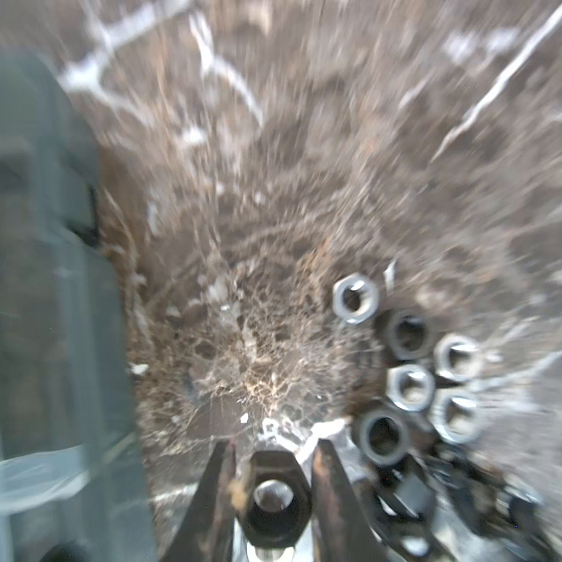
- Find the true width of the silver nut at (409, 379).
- Somewhere near 0.9 inches.
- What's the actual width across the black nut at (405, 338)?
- It measures about 1.0 inches.
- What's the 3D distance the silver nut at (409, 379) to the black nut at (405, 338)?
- approx 0.8 inches
